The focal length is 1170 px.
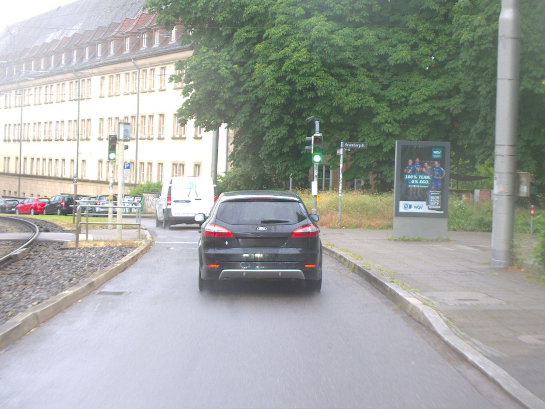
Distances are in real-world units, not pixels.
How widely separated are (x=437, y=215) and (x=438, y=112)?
1966 centimetres

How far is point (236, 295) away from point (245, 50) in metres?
39.9

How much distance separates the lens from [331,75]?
161 feet

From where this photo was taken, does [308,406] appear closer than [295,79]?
Yes

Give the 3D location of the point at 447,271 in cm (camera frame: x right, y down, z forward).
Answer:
(278, 106, 1857)

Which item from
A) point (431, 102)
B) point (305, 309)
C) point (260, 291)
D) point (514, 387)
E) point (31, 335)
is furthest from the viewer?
point (431, 102)

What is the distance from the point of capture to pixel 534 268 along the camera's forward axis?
764 inches

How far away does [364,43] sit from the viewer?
50.1m

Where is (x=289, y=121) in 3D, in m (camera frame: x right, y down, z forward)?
(0.74, -3.68, 51.95)

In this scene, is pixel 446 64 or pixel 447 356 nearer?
pixel 447 356

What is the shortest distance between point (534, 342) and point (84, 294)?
6428mm

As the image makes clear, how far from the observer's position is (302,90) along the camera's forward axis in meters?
50.8

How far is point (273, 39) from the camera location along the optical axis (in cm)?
5338

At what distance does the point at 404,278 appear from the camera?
56.1 ft

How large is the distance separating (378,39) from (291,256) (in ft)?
120

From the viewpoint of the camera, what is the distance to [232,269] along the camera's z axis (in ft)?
51.9

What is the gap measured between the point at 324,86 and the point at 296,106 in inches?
97.9

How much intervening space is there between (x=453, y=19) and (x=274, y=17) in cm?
846

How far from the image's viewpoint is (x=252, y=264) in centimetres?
1586

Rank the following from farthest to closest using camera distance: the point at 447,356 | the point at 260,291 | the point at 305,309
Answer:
the point at 260,291 → the point at 305,309 → the point at 447,356

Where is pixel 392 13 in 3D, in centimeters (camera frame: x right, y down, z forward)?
(557, -883, 5420)

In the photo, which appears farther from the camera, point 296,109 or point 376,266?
point 296,109

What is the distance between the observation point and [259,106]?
54.5 meters
